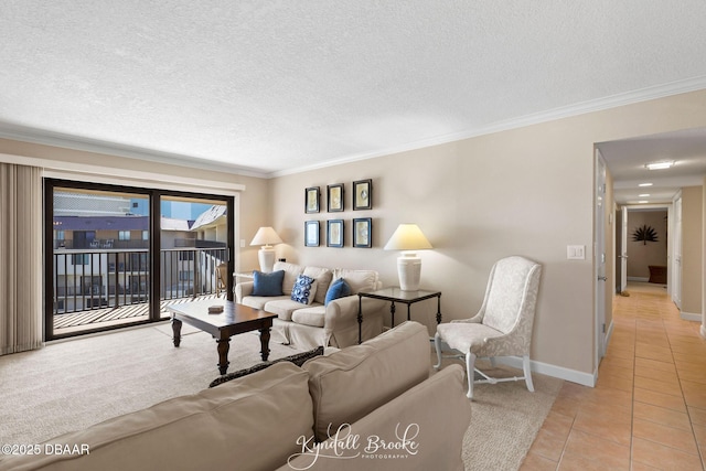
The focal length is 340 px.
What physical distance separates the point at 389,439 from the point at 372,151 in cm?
393

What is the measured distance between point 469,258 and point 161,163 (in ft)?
14.4

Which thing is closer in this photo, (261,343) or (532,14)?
(532,14)

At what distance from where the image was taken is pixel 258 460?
2.65ft

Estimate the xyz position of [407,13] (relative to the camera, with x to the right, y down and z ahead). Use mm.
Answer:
(291, -1181, 1803)

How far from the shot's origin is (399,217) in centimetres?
431

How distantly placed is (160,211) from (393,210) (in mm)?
3409

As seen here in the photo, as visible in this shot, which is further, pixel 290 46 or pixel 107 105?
pixel 107 105

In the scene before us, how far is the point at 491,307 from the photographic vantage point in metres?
3.24

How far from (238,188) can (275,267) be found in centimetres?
160

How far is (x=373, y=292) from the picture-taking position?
147 inches

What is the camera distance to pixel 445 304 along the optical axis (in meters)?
3.91

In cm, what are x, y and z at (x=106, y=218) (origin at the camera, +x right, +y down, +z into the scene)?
(-377, -25, 518)

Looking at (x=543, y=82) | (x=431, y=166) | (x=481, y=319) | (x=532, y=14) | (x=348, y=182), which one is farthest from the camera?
(x=348, y=182)

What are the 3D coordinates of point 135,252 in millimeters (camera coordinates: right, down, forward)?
(-3642, 277, 5660)

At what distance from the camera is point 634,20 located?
1.84m

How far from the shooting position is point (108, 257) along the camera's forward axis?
18.1 feet

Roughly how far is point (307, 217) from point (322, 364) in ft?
14.7

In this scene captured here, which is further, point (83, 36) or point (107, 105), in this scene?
point (107, 105)

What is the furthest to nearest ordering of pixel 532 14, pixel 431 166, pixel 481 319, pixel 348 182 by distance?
pixel 348 182 → pixel 431 166 → pixel 481 319 → pixel 532 14

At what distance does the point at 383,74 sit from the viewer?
246 centimetres

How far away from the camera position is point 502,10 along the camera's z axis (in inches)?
69.8

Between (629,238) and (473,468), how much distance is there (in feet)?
35.1
